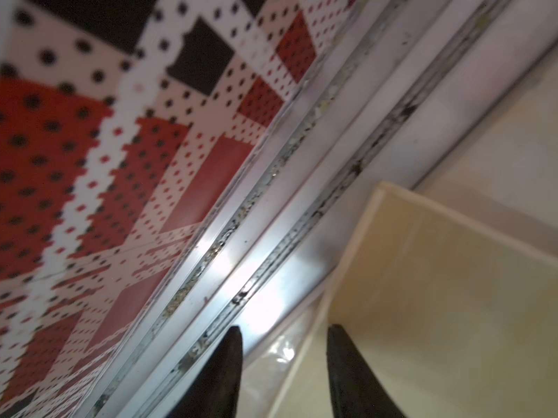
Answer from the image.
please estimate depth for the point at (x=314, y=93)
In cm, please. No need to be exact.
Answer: 14
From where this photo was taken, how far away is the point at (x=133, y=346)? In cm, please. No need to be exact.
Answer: 22
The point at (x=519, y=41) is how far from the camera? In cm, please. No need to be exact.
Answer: 8
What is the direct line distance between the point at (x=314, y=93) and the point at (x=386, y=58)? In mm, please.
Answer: 40
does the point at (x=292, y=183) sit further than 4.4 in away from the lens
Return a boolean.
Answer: true
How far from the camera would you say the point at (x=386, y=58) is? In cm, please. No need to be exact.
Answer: 12
